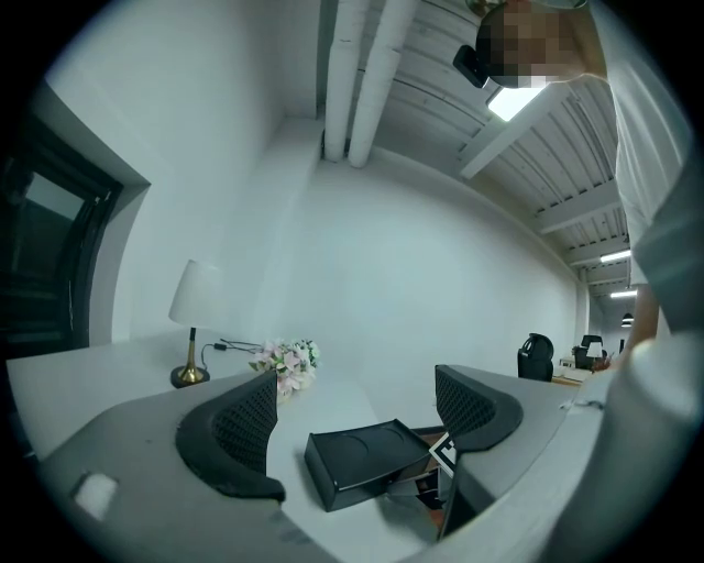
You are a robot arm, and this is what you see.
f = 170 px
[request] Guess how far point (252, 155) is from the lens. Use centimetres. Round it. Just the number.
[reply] 87
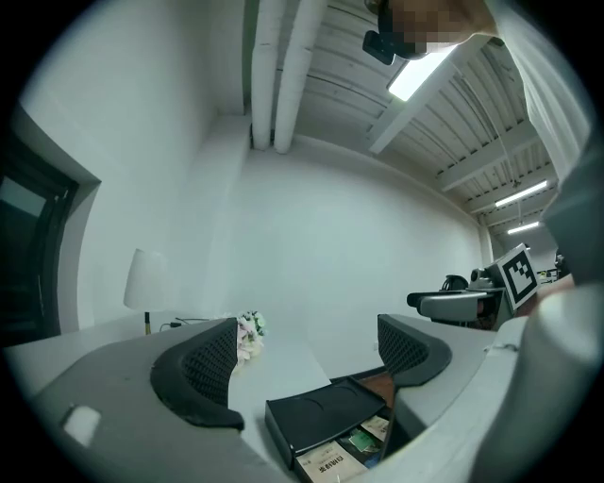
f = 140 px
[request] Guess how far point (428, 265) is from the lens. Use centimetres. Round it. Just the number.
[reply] 149
